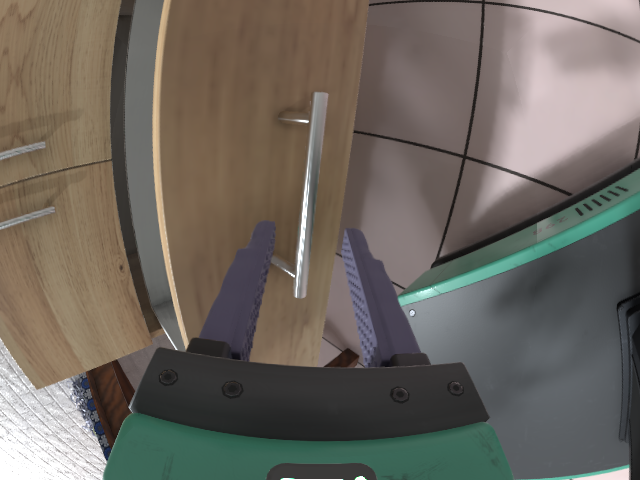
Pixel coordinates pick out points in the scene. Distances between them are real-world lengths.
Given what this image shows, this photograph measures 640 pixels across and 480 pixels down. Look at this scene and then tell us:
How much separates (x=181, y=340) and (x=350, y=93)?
1.724 feet

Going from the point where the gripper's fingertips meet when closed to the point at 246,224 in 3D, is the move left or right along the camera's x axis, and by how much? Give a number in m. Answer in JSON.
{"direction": "left", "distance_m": 0.053}

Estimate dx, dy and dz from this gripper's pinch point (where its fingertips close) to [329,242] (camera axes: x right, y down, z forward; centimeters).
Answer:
(1.7, 0.5, 14.9)

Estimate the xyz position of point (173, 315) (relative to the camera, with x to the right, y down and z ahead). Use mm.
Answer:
(-329, 170, 546)

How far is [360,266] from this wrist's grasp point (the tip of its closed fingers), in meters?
0.051

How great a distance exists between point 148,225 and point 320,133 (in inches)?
18.55

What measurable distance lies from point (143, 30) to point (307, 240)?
1.618ft

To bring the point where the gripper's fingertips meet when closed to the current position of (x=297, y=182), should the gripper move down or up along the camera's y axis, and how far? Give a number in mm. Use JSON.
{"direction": "up", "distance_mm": 50}

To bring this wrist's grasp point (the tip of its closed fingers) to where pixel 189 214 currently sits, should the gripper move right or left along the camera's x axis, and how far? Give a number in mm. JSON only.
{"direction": "left", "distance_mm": 84}

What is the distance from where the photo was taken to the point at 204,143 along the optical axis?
16.5 centimetres

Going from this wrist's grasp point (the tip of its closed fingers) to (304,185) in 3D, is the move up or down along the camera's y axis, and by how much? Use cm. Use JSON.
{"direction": "up", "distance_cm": 3.7}

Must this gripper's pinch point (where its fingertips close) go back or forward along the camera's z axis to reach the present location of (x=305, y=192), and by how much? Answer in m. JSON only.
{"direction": "forward", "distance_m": 0.030}

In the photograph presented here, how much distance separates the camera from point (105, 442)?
1.141 feet

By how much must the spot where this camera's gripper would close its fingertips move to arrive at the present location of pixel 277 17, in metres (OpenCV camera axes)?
(-0.025, -0.164, -0.011)

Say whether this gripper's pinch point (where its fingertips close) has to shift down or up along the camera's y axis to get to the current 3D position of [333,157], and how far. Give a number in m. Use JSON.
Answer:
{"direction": "up", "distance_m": 0.080}

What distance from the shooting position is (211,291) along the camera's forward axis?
8.49 inches

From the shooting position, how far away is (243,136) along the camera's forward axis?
18.5 cm

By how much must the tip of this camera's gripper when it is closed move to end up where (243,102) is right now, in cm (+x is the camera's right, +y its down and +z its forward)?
(-4.7, -9.5, 0.5)

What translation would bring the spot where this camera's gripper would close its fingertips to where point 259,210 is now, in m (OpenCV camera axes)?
(-0.043, -0.023, 0.056)

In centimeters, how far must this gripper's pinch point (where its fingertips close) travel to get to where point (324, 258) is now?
15.6
